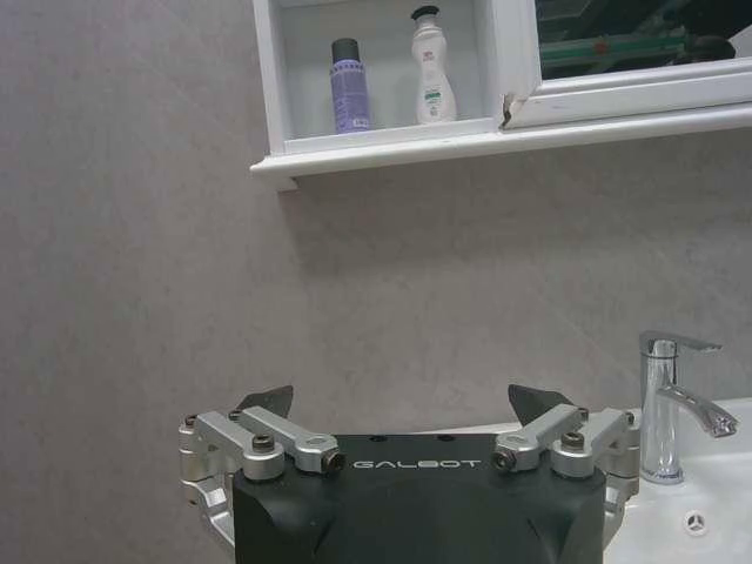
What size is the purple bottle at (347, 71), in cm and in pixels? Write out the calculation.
True size ≈ 11.4 cm
Edges: (344, 39), (353, 130)
Size in the image = sqrt((353 - 344)^2 + (130 - 39)^2) = 91 px
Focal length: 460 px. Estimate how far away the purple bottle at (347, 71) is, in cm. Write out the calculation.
Distance from the camera = focal length * true size / size in the image = 460 * 11.4 / 91 = 57.6 cm
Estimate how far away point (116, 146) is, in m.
0.654
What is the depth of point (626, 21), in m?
0.542
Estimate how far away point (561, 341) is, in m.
0.661
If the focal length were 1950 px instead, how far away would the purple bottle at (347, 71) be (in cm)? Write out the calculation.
Distance from the camera = focal length * true size / size in the image = 1950 * 11.4 / 91 = 244.3 cm
